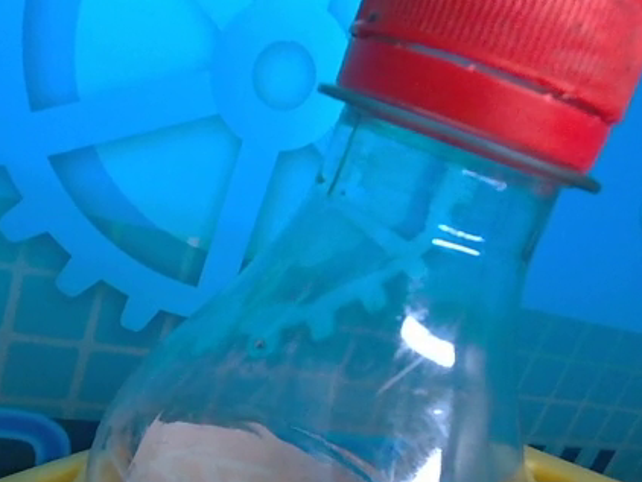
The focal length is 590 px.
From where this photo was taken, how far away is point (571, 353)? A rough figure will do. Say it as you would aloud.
Seventeen inches.
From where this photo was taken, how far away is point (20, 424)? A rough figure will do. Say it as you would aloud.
Eleven inches.
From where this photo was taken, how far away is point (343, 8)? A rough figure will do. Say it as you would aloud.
Eleven inches.
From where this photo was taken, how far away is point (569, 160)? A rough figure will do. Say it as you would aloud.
Three inches.
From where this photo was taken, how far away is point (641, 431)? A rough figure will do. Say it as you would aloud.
Twenty inches.
